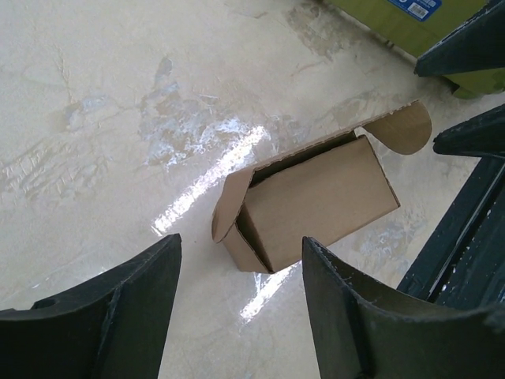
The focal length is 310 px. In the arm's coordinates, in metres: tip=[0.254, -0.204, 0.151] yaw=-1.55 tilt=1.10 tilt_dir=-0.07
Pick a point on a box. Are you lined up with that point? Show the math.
Box: pixel (325, 189)
Where the gripper would land if it went straight down: (217, 255)
Offset right in the image ≈ 0.063 m
Offset up in the image ≈ 0.041 m
Image right, in the arm's axes = (cos(yaw), sin(yaw)) = (cos(-1.55), sin(-1.55)) = (0.021, -1.000)
Image up, in the arm's axes = (-sin(yaw), cos(yaw)) = (1.000, 0.021)
Move = offset right * image right + offset up * image up = 0.063 * (0.021, -1.000) + 0.041 * (1.000, 0.021) = (0.042, -0.062) m
New position = tip + move = (0.254, -0.204) + (0.042, -0.062) = (0.296, -0.266) m
Distance to move = sqrt(0.042^2 + (-0.062)^2) = 0.075 m
Lined up (within 0.02 m)? 0.075 >= 0.02, so no
